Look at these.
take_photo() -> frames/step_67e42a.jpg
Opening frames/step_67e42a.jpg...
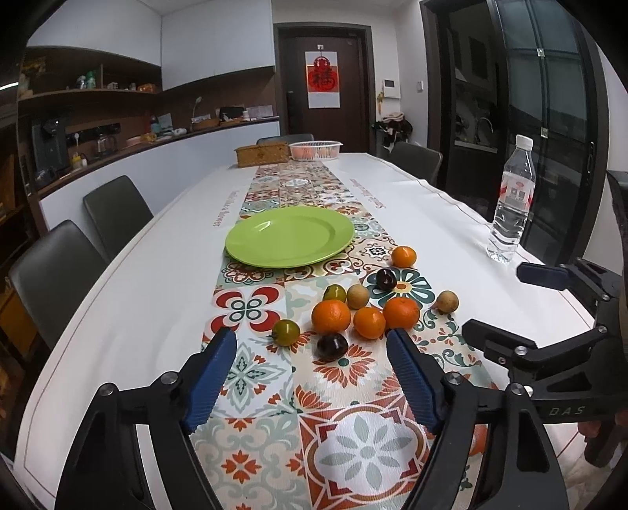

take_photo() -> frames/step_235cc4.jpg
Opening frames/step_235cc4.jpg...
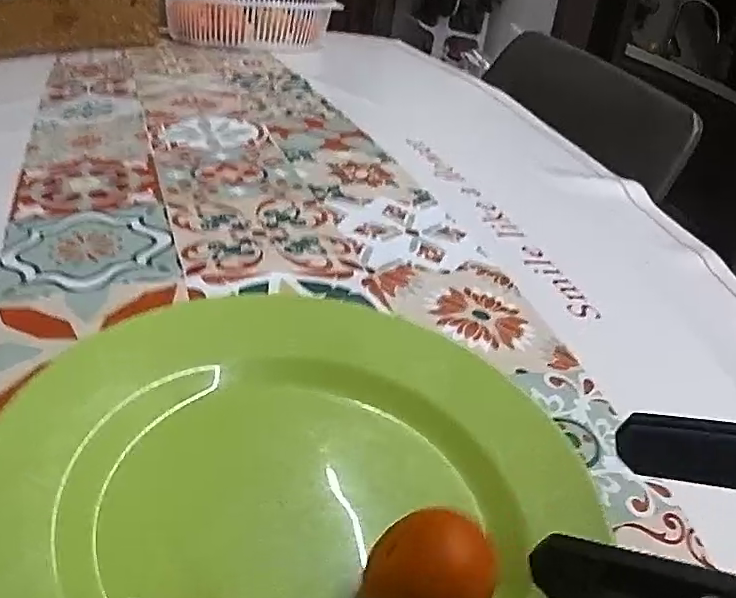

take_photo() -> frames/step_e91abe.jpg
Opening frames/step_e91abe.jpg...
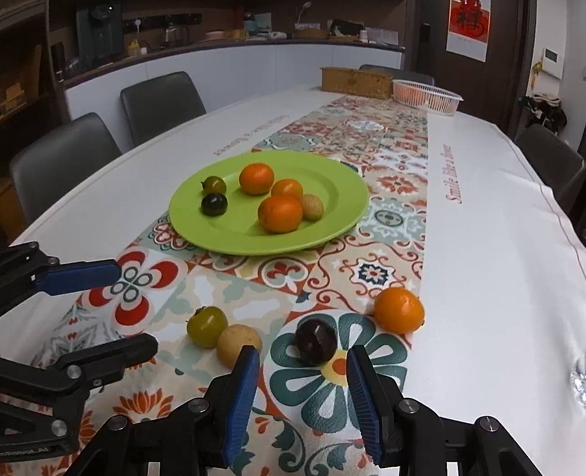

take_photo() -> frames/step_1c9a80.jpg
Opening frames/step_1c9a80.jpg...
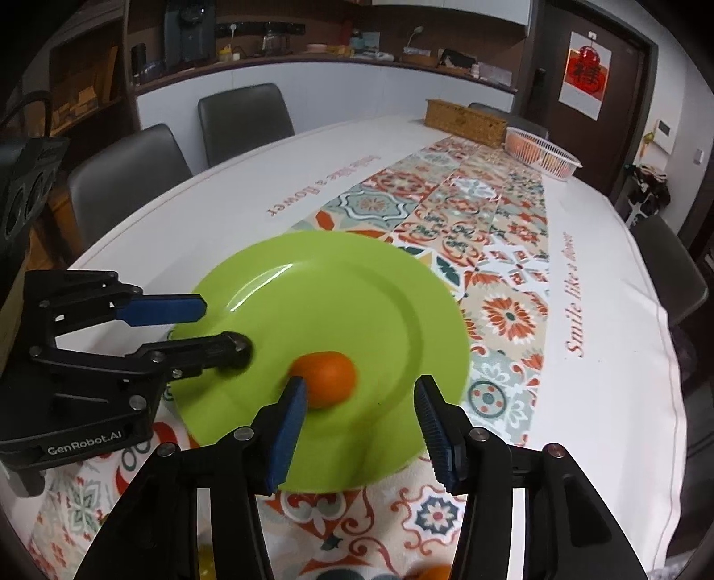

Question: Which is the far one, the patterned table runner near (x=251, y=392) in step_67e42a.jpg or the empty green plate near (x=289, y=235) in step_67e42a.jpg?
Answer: the empty green plate

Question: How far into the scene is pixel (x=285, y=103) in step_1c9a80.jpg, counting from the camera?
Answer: approximately 33.6 in

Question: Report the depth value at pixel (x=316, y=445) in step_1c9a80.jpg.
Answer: approximately 5.5 in

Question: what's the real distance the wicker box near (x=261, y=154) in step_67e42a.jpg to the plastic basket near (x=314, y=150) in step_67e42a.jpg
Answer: approximately 9.9 in

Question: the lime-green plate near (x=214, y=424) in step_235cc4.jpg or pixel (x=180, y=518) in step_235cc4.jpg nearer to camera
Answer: pixel (x=180, y=518) in step_235cc4.jpg

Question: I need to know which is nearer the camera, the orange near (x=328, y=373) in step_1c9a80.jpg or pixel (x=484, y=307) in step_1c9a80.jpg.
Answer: the orange near (x=328, y=373) in step_1c9a80.jpg

